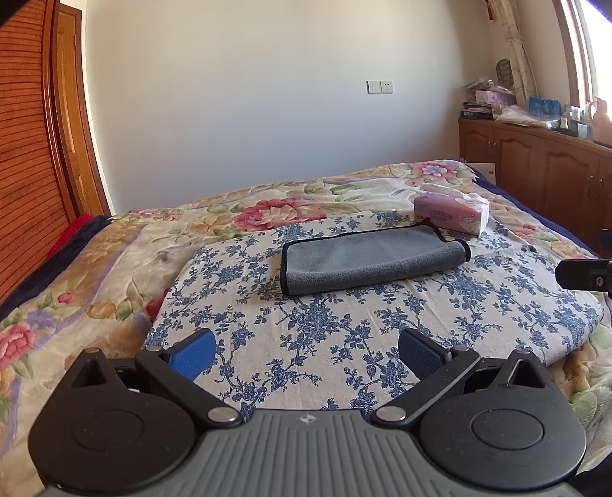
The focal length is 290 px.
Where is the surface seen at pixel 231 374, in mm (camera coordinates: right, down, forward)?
(-85, 121, 289)

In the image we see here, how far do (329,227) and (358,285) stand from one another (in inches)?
10.15

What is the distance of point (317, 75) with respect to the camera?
147.1 centimetres

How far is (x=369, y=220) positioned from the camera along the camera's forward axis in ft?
2.10

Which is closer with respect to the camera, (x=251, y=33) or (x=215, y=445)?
(x=215, y=445)

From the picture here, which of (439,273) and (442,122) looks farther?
(442,122)

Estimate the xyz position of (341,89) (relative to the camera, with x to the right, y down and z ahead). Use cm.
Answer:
(20.2, -109.5, 152.6)

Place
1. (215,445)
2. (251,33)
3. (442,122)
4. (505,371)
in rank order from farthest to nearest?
1. (442,122)
2. (251,33)
3. (505,371)
4. (215,445)

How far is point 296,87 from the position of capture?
58.95 inches

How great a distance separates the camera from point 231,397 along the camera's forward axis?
0.848 feet

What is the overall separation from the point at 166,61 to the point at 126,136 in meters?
0.57

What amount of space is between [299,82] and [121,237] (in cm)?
138.1

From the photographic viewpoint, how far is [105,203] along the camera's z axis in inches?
62.97

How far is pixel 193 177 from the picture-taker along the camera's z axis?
169.9cm

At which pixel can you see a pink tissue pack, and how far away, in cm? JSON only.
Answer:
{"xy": [453, 212], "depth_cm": 52.6}

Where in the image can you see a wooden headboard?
(27, 153)

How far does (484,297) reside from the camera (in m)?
0.34

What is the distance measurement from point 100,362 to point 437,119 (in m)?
2.12

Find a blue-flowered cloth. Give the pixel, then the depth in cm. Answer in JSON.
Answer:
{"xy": [306, 344], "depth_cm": 32.0}

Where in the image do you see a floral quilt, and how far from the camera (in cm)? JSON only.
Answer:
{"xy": [115, 249], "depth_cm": 65.6}

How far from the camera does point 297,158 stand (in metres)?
1.72
